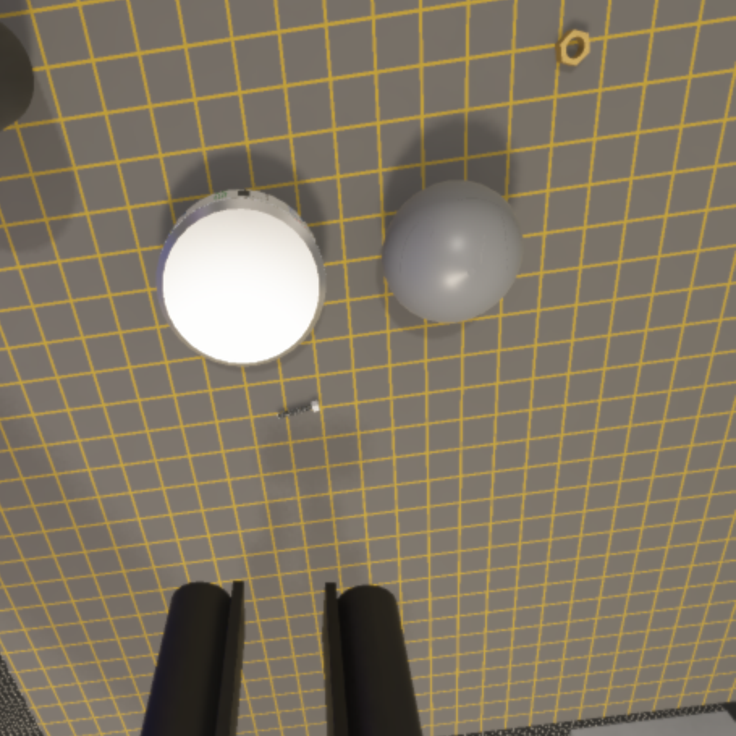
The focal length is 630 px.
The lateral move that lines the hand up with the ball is 2.8 inches right.
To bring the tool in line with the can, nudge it left.
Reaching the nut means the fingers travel 5.3 inches right, 3.8 inches up and 10.1 inches forward.
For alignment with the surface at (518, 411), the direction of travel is right.
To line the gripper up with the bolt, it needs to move 0.3 inches right.
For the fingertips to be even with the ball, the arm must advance 7.5 inches.
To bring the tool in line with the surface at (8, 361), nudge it left.
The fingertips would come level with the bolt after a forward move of 9.7 inches.
